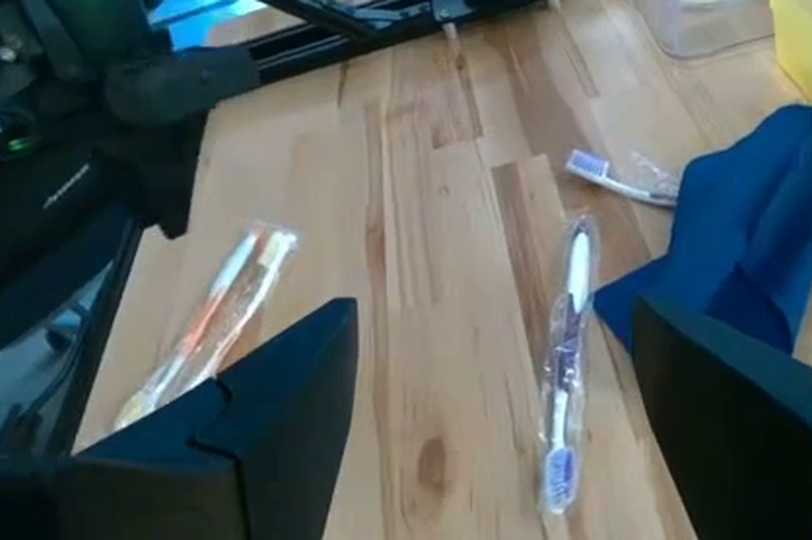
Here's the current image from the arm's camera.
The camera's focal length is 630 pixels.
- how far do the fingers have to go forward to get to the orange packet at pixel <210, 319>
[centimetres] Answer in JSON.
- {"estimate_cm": 31.3}
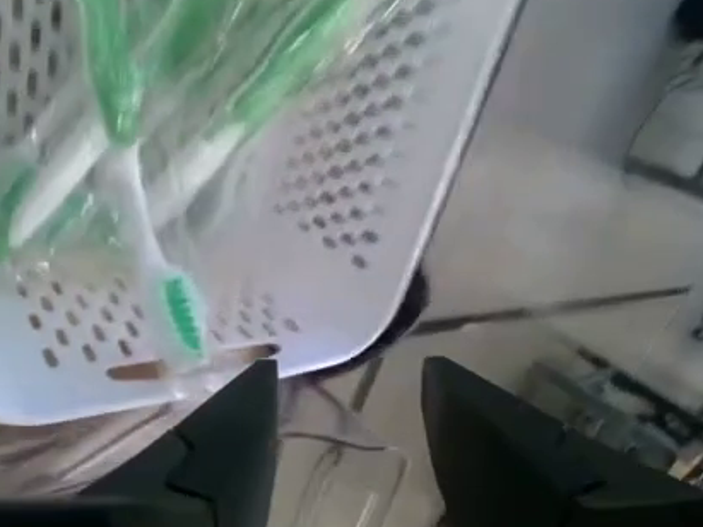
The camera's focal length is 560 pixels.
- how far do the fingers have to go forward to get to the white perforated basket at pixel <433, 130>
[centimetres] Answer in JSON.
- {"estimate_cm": 10.3}
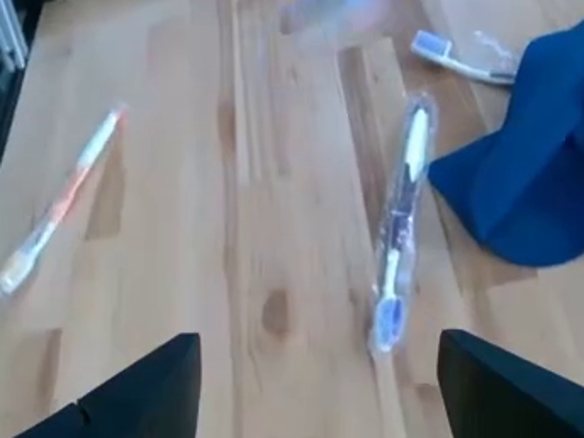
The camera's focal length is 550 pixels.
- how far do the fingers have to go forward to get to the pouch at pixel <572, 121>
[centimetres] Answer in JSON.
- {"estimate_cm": 23.1}
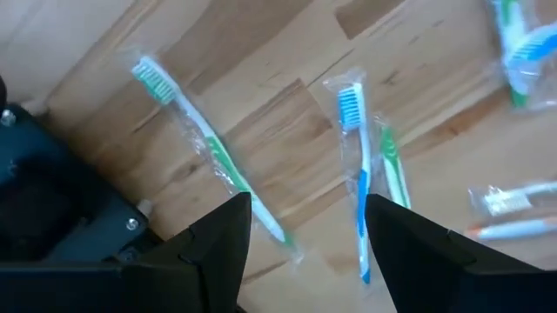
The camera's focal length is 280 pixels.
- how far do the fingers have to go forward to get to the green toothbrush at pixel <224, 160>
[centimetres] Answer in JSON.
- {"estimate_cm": 10.4}
